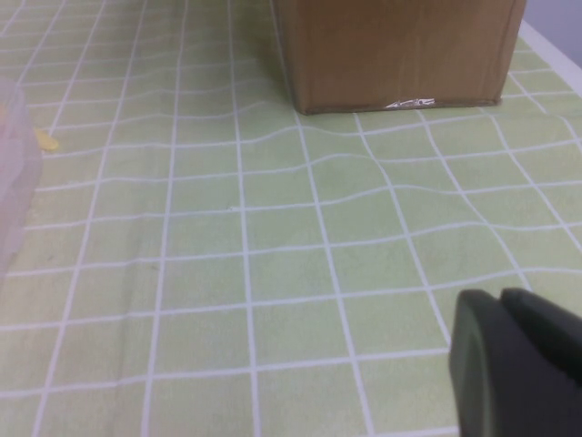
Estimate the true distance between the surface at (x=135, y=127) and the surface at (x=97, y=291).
15.9 cm.
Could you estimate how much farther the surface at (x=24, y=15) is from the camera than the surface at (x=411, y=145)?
19.9 cm.
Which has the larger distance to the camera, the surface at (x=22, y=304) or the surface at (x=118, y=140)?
The surface at (x=118, y=140).
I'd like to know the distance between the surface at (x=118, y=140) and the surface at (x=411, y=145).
20.7 cm.
